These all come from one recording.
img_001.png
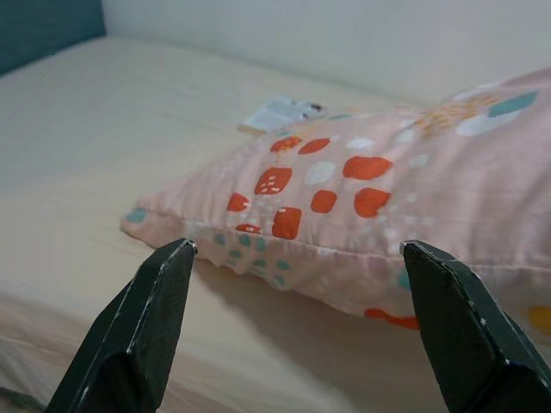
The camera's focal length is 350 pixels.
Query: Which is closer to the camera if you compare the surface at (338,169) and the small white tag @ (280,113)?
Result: the surface at (338,169)
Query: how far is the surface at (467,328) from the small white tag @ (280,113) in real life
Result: 73.8 centimeters
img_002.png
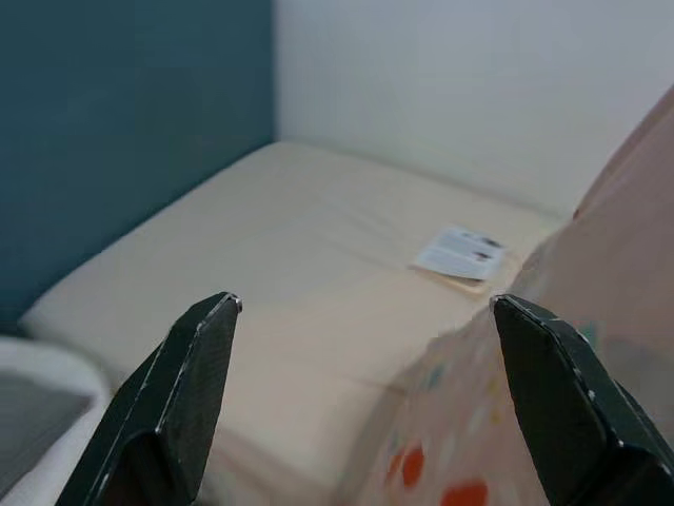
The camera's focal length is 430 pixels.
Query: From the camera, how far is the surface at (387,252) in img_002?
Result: 86.7 centimeters
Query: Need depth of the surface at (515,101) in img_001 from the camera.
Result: 22.9 centimeters
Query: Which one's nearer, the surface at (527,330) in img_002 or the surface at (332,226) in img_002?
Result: the surface at (527,330) in img_002
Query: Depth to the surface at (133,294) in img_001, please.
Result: 7.7 centimeters
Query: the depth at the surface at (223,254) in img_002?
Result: 82.7 centimeters
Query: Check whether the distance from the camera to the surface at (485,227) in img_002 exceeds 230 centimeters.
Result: no
